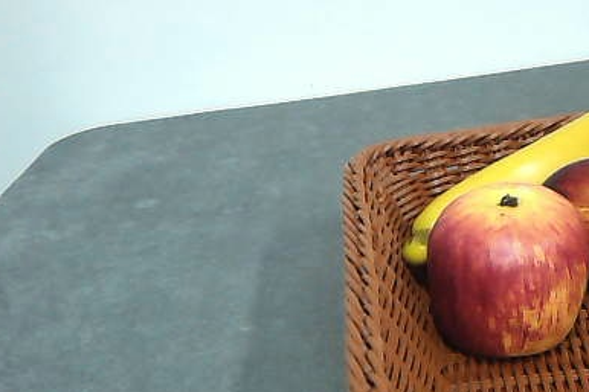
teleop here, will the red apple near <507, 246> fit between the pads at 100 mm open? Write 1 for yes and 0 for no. 1
